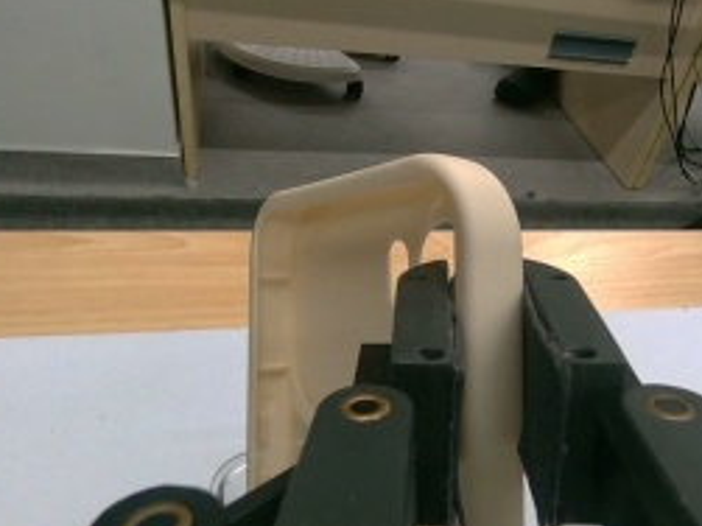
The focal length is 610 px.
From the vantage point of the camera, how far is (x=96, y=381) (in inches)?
10.12

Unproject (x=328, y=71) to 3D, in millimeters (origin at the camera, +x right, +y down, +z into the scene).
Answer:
(-58, -537, 1725)

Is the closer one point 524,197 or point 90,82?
point 90,82

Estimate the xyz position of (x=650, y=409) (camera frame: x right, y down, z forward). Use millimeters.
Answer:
(35, 17, 67)

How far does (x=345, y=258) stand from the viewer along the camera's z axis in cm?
15.0

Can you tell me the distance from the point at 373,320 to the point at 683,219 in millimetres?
1643

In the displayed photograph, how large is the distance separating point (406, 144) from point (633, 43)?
2.043ft

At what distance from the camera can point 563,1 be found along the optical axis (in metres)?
1.26

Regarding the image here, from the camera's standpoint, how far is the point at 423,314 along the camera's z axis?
9.0 centimetres

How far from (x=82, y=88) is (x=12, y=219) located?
0.30 m

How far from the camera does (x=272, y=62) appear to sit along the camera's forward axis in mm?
1694

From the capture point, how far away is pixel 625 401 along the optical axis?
0.228 feet

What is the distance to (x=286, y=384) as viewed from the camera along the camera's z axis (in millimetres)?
159

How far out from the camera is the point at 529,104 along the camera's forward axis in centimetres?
194.1

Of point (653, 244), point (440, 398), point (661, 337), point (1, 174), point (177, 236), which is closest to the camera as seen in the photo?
point (440, 398)

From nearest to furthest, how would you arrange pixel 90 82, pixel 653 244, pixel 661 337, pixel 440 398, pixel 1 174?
1. pixel 440 398
2. pixel 661 337
3. pixel 653 244
4. pixel 90 82
5. pixel 1 174

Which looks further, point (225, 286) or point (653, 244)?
point (653, 244)

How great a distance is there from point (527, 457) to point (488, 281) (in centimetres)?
2.7

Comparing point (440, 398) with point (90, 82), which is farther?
point (90, 82)

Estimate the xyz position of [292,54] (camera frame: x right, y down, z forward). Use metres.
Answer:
(-0.158, -0.580, 1.723)

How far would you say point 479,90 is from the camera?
197.9cm

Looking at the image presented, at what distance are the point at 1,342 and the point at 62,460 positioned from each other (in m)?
0.07

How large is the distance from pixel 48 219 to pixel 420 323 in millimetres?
1360
